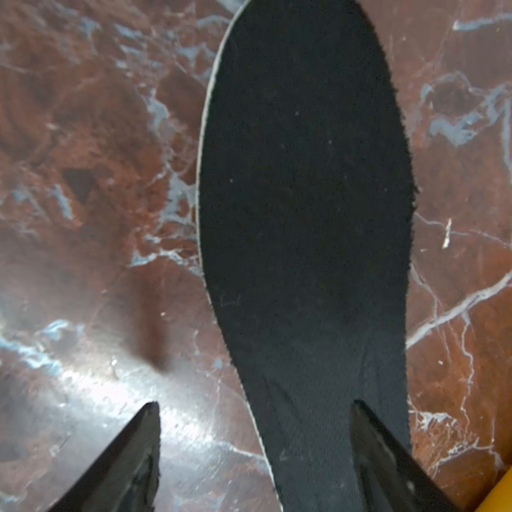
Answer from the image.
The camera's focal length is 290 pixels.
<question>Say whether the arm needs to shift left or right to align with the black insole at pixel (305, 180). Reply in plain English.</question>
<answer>It's right for the black insole.</answer>
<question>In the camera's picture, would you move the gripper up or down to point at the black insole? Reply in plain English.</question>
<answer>Head up to aim at the black insole.</answer>
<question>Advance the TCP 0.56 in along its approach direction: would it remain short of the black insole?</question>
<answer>yes</answer>
